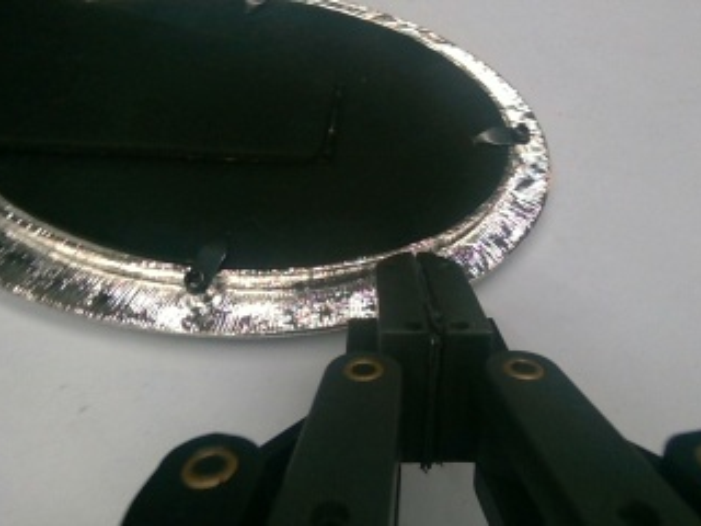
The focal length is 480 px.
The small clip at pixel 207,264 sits 9.5 cm from the camera.
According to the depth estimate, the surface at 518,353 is 7.1 cm from the camera.
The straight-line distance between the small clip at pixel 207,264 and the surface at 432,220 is 4.8 cm.
